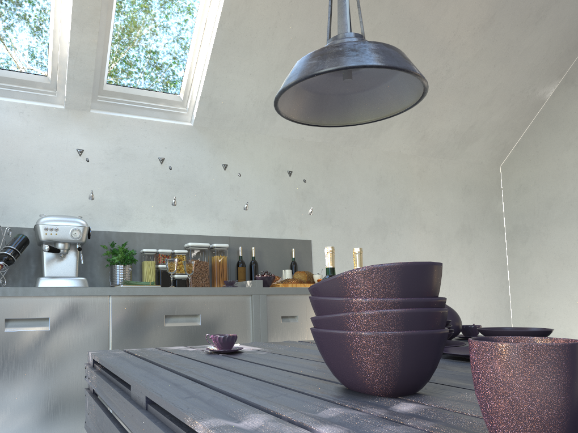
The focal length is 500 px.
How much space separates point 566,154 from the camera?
200 inches

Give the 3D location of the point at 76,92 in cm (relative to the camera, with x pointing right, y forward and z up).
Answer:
(-150, 346, 88)

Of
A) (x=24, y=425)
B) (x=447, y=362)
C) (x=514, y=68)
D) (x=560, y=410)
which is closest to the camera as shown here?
(x=560, y=410)

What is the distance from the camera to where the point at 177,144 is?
3.88 metres

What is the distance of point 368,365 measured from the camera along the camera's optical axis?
0.76 m

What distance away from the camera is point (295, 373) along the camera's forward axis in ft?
3.41

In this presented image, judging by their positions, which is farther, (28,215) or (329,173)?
(329,173)

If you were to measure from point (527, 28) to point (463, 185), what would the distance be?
1479mm

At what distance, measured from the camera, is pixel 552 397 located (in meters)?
0.47

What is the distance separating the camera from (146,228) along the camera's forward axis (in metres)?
3.63

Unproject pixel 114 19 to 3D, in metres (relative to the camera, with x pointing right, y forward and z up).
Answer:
(-1.20, 3.44, 1.36)

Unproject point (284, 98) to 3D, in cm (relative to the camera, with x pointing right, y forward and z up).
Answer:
(-1, 155, 36)

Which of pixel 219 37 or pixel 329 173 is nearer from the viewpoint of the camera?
pixel 219 37

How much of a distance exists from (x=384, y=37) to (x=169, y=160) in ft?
6.42

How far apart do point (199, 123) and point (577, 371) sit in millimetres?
3746

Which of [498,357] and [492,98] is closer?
[498,357]

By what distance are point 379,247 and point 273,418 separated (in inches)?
164

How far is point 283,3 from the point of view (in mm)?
3674

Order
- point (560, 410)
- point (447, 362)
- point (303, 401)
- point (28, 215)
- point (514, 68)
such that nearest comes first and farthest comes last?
point (560, 410) → point (303, 401) → point (447, 362) → point (28, 215) → point (514, 68)

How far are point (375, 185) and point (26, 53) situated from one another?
309cm

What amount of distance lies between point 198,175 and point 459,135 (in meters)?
2.70

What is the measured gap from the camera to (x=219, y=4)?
356 cm

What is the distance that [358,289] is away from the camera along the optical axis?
0.77 m
